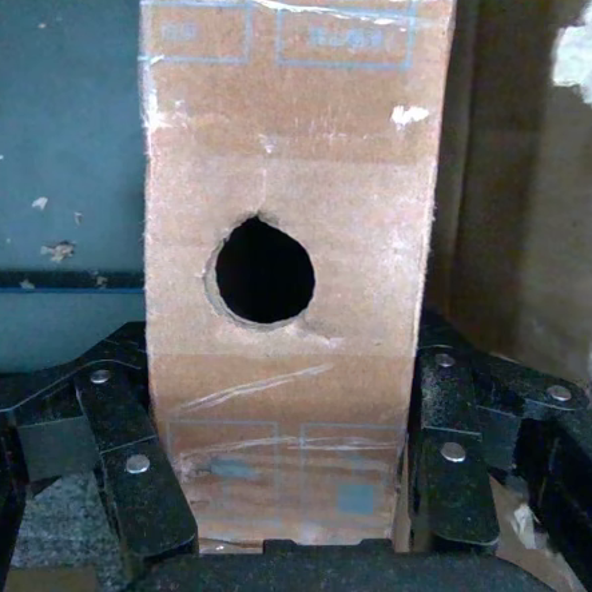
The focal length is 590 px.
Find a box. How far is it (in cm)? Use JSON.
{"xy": [285, 111], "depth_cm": 9.7}
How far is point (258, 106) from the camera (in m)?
0.10
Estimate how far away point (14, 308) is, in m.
0.23
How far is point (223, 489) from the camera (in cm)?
11.9
